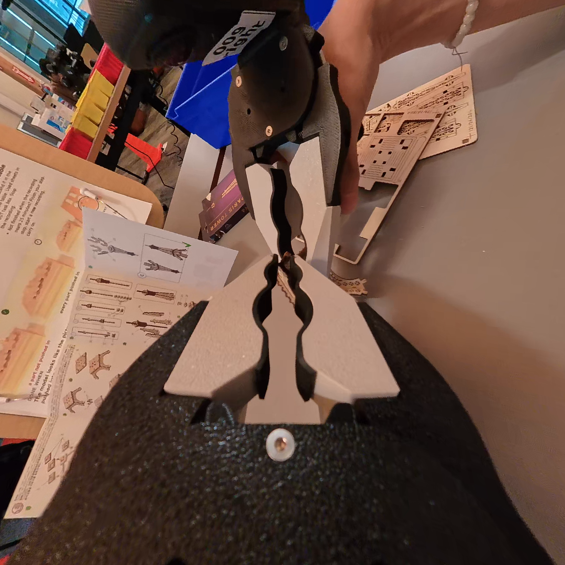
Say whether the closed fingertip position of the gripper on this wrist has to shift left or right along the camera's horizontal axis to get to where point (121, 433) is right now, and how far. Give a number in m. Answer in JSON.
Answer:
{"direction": "left", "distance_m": 0.038}

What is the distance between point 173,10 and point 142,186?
0.30m

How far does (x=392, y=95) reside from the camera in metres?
0.27

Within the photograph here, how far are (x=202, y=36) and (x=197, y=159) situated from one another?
48.9 cm

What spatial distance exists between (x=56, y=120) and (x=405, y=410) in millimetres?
2273

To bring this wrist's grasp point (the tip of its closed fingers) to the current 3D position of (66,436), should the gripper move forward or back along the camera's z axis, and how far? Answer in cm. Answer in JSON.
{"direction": "forward", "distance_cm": 11.5}

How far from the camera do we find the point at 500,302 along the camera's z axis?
165 mm

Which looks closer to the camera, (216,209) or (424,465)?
(424,465)

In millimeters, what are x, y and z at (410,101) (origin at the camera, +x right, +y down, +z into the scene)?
(134, -190, 249)

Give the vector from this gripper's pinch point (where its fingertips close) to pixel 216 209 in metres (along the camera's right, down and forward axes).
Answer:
(-0.110, -0.107, 0.243)

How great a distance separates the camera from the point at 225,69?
48.7 cm

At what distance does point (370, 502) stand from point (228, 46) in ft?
0.66

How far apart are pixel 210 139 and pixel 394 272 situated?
437 millimetres

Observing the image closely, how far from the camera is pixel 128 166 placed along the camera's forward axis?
145.57 inches

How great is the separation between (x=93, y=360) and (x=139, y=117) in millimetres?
4963

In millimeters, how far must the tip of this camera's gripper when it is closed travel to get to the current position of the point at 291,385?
149

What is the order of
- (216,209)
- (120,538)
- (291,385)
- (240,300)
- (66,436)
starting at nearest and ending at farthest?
1. (120,538)
2. (240,300)
3. (291,385)
4. (66,436)
5. (216,209)

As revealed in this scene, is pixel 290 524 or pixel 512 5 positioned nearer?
pixel 290 524

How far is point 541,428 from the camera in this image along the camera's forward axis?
5.45 inches

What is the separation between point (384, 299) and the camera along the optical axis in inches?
8.33

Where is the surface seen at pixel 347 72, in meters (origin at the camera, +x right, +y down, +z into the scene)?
(0.041, -0.131, 0.148)

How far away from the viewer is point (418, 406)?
61mm

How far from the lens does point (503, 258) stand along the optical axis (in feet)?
0.56

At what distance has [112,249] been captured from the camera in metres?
0.28

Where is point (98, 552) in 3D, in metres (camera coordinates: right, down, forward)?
(-0.029, 0.042, 0.037)

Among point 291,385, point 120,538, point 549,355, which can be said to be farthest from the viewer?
point 291,385

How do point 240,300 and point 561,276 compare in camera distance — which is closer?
point 240,300
